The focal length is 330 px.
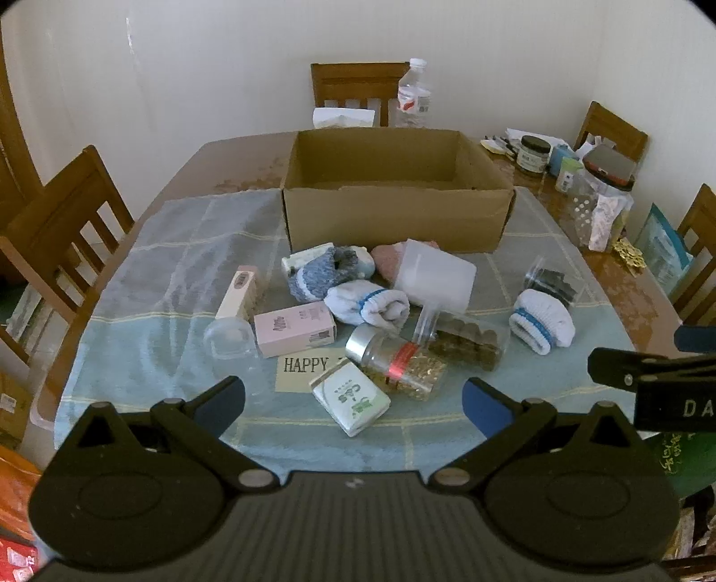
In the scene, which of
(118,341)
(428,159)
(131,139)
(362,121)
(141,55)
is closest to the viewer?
(118,341)

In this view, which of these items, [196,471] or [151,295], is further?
[151,295]

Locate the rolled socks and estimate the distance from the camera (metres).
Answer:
(367,305), 0.308 metres

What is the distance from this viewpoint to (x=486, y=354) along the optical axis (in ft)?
0.978

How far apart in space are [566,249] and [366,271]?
0.340m

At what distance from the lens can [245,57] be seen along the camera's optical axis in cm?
100.3

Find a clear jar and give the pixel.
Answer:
(396,363)

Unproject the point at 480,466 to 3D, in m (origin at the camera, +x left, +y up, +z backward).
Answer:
(-0.027, -0.036, -0.062)

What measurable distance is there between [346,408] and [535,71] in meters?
1.530

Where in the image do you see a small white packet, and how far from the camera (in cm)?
(351, 399), 28.1 cm

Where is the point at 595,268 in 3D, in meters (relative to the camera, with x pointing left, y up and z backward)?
(-0.383, 0.050, -0.430)

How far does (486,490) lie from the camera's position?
53 millimetres

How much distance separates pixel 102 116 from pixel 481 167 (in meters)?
1.655

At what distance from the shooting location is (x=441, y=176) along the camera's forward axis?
57.6 centimetres

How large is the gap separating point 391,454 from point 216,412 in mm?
198

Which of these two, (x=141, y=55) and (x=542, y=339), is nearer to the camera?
(x=542, y=339)

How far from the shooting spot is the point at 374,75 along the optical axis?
1.064m

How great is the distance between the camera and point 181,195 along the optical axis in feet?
1.923

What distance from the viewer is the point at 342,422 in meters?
0.269

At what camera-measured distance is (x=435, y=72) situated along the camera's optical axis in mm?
1083
